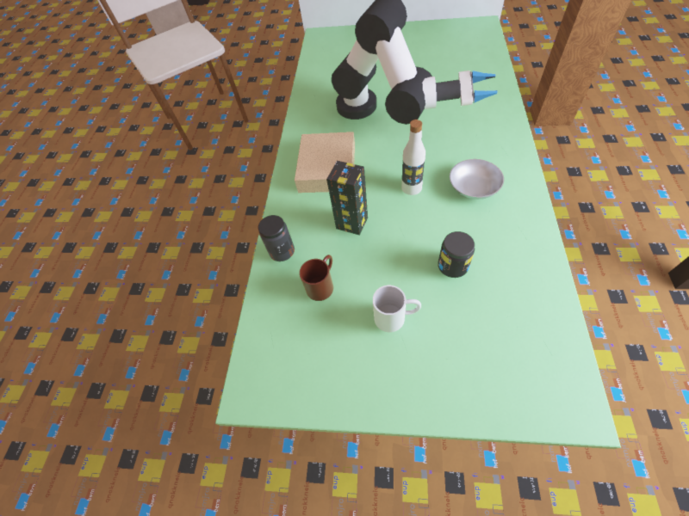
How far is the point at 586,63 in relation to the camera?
71.24 inches

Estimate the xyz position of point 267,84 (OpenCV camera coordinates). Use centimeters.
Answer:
(-52.1, -117.3, 259.1)

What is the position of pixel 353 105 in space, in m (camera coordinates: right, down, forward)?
(0.031, -0.527, 1.322)

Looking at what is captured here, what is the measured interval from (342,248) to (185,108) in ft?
6.74

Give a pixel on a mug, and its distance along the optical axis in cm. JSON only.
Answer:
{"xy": [317, 274], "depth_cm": 99.8}

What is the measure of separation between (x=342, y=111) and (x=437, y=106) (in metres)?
0.33

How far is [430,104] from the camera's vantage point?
1.09m

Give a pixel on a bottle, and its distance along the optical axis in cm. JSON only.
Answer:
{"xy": [413, 161], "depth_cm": 101.9}

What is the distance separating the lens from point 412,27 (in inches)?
63.94

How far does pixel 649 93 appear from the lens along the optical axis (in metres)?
2.18

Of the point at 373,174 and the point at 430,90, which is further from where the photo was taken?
the point at 373,174

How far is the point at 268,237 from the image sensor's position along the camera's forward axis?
3.130 ft

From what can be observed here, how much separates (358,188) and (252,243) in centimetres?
106.2

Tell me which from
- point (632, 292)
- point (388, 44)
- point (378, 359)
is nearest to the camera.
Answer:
point (378, 359)

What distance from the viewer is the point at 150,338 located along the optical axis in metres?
1.66

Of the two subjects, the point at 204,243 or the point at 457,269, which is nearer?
the point at 457,269

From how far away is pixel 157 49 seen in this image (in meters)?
2.07

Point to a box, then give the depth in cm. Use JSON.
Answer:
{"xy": [348, 196], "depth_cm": 94.4}

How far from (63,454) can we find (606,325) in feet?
6.99

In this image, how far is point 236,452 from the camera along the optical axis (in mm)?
1381
